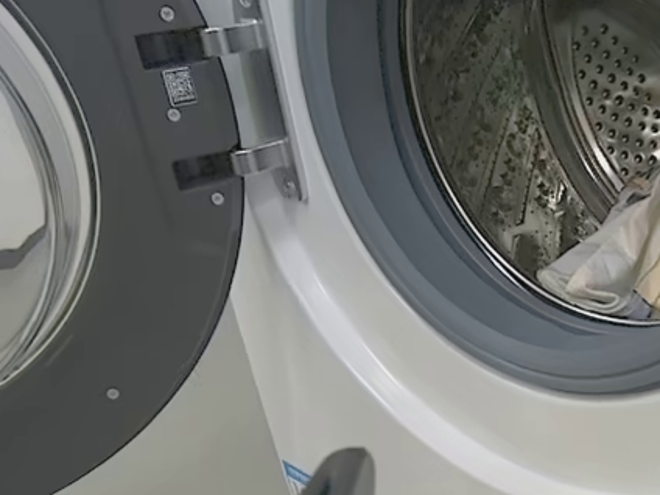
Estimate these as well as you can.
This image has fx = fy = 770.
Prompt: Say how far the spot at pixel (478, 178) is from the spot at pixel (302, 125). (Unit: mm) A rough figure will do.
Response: Approximately 149 millimetres.

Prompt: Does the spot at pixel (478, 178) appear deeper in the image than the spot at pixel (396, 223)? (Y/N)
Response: Y.

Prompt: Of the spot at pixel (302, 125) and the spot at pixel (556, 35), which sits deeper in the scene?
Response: The spot at pixel (556, 35).

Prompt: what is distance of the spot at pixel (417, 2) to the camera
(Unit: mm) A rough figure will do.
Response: Approximately 488 millimetres.

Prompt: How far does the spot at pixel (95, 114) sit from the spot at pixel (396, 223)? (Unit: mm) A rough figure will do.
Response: Approximately 173 millimetres.

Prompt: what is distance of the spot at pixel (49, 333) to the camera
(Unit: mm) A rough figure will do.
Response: Approximately 477 millimetres.

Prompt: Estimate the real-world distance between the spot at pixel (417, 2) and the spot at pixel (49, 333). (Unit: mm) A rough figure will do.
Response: Approximately 293 millimetres.

